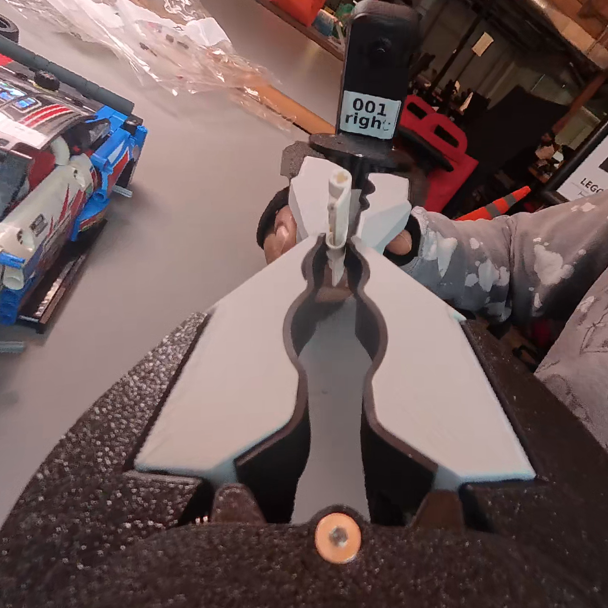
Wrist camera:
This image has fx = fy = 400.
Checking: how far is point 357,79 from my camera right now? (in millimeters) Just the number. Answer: 251
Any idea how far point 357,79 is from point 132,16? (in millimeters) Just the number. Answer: 380
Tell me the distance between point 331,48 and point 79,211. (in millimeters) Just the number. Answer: 2635
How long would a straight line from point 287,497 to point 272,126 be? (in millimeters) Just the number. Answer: 554
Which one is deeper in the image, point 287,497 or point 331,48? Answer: point 331,48
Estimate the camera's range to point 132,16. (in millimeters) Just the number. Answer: 476
